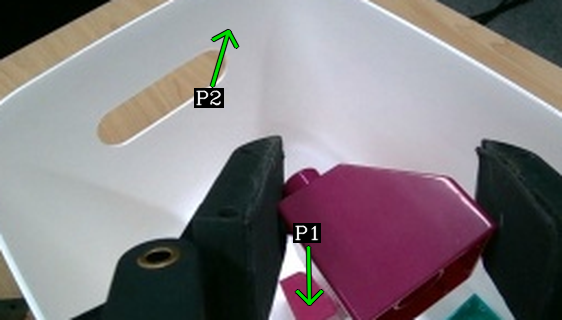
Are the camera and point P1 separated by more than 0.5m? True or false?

false

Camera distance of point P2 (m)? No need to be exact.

The image puts point P2 at a depth of 0.28m.

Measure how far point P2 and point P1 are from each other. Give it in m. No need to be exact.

A straight line from point P2 to point P1 would be 0.16m long.

